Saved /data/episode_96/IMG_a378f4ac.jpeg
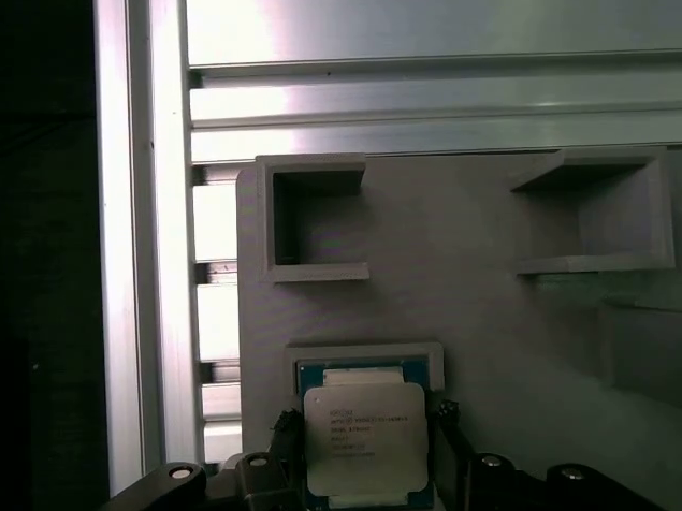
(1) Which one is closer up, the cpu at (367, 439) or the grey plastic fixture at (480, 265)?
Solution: The cpu.
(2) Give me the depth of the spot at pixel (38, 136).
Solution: Roughly 97.0 centimetres from the viewpoint.
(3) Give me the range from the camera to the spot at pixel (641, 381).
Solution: It's 14.8 centimetres away.
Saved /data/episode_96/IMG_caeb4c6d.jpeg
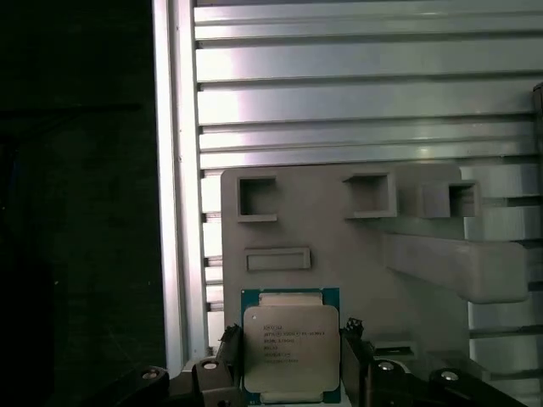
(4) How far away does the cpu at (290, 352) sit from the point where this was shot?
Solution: About 14.9 centimetres from the camera.
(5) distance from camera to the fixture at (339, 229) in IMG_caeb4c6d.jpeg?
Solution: Estimated at 29.9 centimetres.
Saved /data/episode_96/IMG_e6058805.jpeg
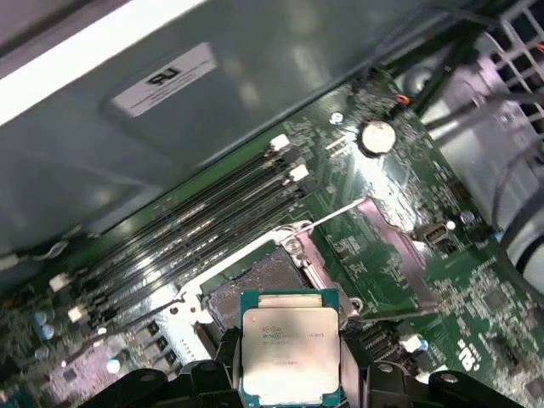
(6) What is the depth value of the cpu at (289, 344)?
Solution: About 14.8 centimetres from the camera.
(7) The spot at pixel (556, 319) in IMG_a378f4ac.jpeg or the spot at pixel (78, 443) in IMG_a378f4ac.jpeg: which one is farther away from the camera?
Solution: Probably the spot at pixel (78, 443) in IMG_a378f4ac.jpeg.
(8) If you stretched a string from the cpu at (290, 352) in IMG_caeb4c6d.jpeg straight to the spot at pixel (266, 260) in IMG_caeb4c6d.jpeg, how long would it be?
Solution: The distance is about 13.8 centimetres.
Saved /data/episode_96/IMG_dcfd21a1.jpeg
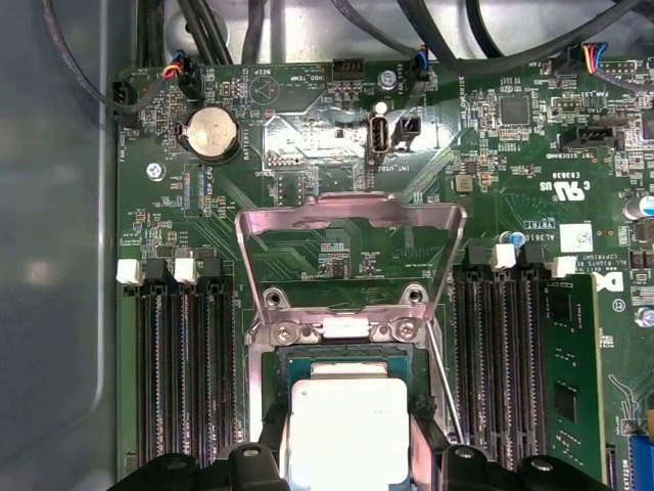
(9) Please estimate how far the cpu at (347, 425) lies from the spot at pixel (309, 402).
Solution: I get 1.6 centimetres.
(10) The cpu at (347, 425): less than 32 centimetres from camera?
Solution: Yes
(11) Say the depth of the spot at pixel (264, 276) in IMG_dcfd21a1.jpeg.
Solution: Its depth is about 16.3 centimetres.
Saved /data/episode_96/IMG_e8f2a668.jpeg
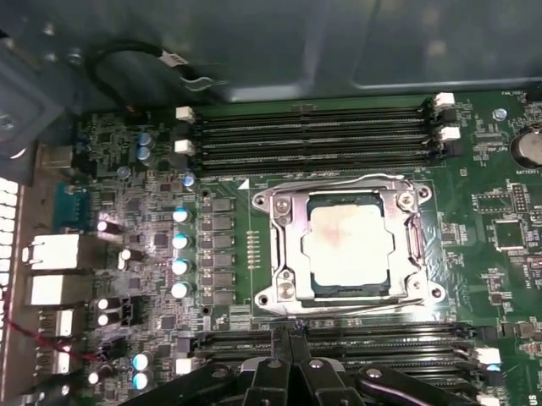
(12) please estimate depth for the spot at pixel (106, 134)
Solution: It's 21.0 centimetres away.
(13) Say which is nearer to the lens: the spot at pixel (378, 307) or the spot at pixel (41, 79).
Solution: It's the spot at pixel (41, 79).
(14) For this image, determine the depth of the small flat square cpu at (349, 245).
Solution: It's roughly 18.3 centimetres from the lens.
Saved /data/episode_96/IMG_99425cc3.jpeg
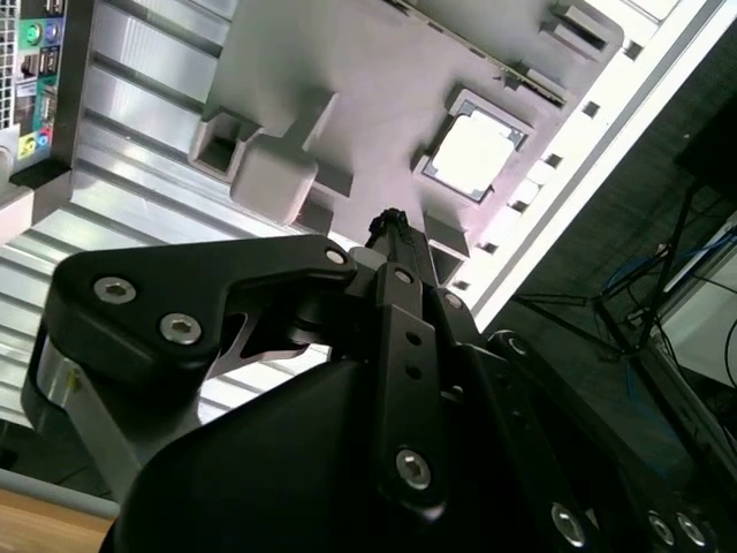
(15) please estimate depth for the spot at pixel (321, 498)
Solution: Roughly 6.3 centimetres.
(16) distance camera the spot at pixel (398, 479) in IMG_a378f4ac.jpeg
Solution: About 14.6 centimetres.
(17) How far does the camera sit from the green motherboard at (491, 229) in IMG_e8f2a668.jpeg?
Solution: About 19.0 centimetres.
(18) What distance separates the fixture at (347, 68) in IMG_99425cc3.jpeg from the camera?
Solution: Close to 28.9 centimetres.
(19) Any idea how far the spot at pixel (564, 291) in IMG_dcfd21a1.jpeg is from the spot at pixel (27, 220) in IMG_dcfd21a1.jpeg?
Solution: approx 17.7 centimetres
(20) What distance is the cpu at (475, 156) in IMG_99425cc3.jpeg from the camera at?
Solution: It's roughly 30.0 centimetres from the lens.
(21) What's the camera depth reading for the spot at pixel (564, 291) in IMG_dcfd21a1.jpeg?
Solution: It's 14.3 centimetres away.
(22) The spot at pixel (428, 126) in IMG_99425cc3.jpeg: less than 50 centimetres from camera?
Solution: Yes
